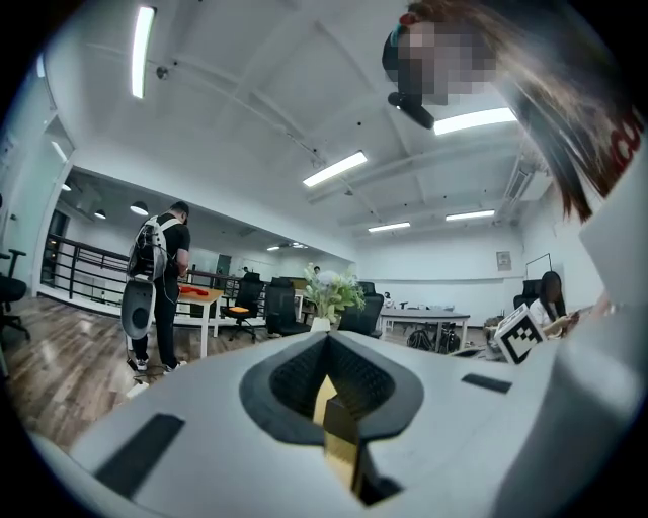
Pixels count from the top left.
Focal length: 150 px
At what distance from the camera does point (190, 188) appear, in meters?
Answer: Somewhere near 2.065 meters.
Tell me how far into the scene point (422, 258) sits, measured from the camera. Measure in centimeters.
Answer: Roughly 433.6 centimeters from the viewpoint.
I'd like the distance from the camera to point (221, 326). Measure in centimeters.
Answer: Approximately 234.3 centimeters.
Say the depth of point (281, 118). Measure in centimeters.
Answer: Looks like 201.9 centimeters.
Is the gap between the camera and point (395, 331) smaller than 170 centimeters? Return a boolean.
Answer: false
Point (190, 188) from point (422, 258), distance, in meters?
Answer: Roughly 6.065 meters.
